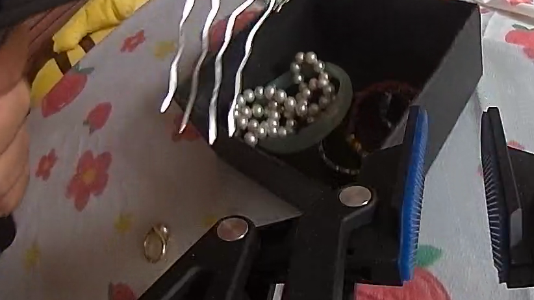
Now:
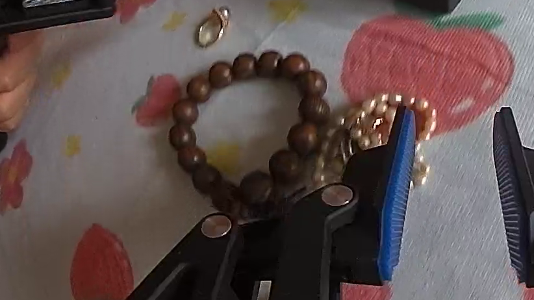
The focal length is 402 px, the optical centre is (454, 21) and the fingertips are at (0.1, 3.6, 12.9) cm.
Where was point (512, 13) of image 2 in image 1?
[450, 244]
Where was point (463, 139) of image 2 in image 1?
out of view
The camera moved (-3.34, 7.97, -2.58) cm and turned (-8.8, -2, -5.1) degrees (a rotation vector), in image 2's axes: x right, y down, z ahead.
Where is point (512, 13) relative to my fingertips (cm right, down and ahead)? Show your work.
Match in image 1: (450, 244)
Lens distortion: too large to triangulate
Depth by eye ≈ 20.4 cm
Right of the camera = (x - centre x) · depth / focal length = (512 - 454) · 20.4 / 402 = 2.9 cm
Down from the camera = (y - centre y) · depth / focal length = (13 - 21) · 20.4 / 402 = -0.4 cm
From the fingertips = (right, down, depth) - fingertips = (2.9, -0.4, 20.4) - (0.1, 3.6, 12.9) = (2.8, -4.0, 7.5) cm
If I closed now, would that point be between the fingertips? no
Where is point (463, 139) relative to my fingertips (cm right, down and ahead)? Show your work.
Match in image 1: out of view, so can't triangulate
Depth by eye ≈ 15.6 cm
Right of the camera = (x - centre x) · depth / focal length = (463 - 454) · 15.6 / 402 = 0.3 cm
Down from the camera = (y - centre y) · depth / focal length = (139 - 21) · 15.6 / 402 = 4.6 cm
From the fingertips = (right, down, depth) - fingertips = (0.3, 4.6, 15.6) - (0.1, 3.6, 12.9) = (0.2, 1.0, 2.7) cm
If I closed now, would that point be between the fingertips? no
